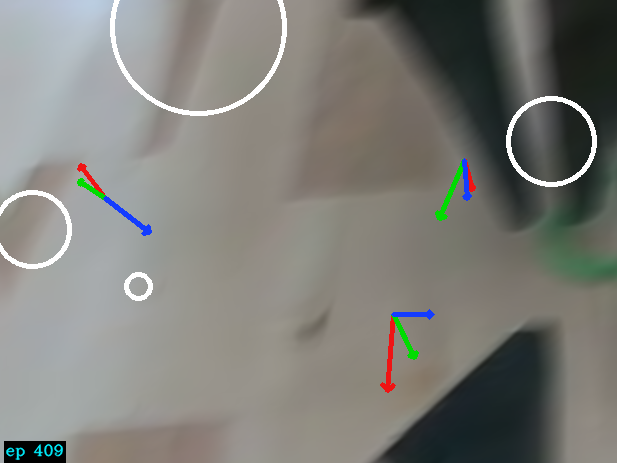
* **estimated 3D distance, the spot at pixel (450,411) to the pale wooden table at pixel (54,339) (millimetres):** 202
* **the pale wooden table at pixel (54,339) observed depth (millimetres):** 266
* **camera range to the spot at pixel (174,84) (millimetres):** 334
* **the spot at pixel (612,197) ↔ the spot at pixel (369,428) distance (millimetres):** 96
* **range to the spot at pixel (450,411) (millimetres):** 81
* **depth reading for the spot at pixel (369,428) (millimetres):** 224
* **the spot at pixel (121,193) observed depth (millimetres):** 300
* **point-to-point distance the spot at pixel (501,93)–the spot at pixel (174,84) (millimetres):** 145
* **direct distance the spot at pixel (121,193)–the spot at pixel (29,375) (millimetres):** 65
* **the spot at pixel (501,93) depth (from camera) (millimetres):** 224
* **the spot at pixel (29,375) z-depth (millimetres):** 260
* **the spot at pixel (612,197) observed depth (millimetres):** 252
